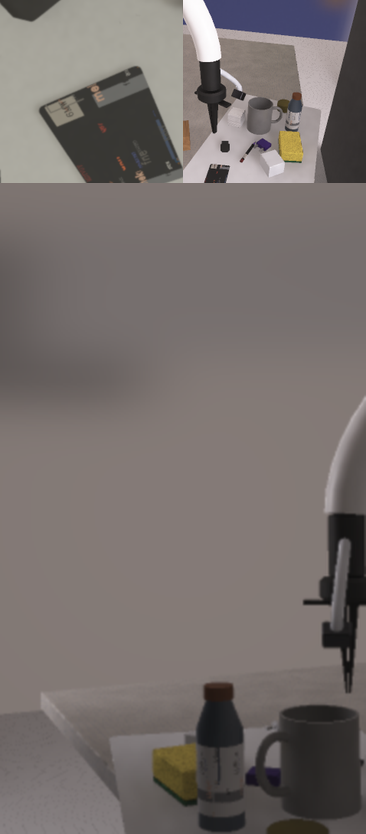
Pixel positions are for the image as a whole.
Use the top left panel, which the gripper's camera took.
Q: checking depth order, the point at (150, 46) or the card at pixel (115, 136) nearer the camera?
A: the point at (150, 46)
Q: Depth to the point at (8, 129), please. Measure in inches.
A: roughly 7.6 inches
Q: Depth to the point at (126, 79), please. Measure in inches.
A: roughly 7.3 inches
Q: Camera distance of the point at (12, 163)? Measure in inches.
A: roughly 8.2 inches
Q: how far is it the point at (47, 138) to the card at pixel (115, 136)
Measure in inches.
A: roughly 1.4 inches
